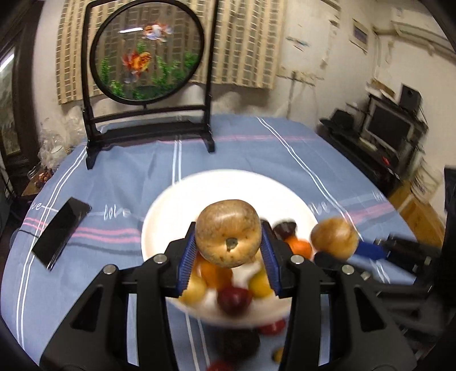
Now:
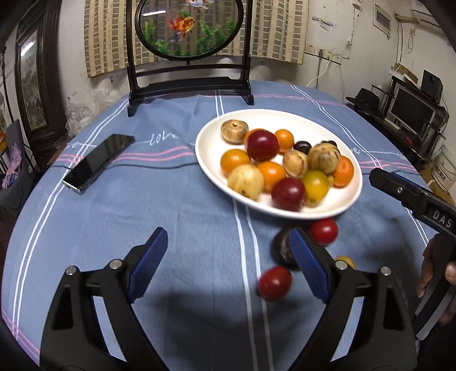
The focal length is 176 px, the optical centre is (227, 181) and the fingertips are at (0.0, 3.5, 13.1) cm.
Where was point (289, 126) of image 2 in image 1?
[248, 190]
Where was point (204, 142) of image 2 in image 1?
[151, 229]
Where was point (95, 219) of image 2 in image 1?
[66, 301]
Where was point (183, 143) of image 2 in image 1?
[133, 221]
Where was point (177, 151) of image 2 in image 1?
[127, 233]
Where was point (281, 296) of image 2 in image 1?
out of view
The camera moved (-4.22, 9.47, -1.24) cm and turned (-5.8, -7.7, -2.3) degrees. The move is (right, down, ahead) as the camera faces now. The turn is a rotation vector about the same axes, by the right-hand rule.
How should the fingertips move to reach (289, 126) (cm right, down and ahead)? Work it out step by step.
Match in image 1: (248, 190)
Lens distortion: too large to triangulate
Depth ≈ 32.3 cm
Right of the camera ≈ 12.2 cm
Down from the camera ≈ -10.8 cm
Offset = (right, down, depth) − fingertips = (12.2, -10.8, 32.3) − (0.0, 3.5, 13.1) = (12.2, -14.3, 19.2) cm
If I closed now, would that point be between the fingertips? no
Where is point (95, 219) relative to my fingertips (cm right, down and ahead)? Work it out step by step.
Match in image 1: (66, 301)
Lens distortion: too large to triangulate
Depth ≈ 17.2 cm
Right of the camera ≈ -16.8 cm
Down from the camera ≈ 4.9 cm
Offset = (right, down, depth) − fingertips = (-16.8, 4.9, 17.2) − (0.0, 3.5, 13.1) = (-16.8, 1.4, 4.1) cm
If I closed now, would that point be between the fingertips? no
